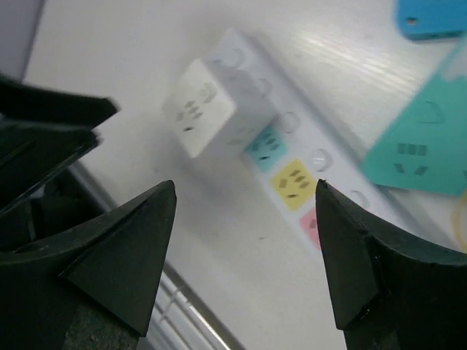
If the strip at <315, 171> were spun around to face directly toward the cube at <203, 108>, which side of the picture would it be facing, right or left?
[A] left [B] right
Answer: A
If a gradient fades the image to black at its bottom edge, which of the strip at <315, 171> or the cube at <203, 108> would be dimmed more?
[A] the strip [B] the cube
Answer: A
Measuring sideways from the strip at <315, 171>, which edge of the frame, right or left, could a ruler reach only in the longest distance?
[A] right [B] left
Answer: B
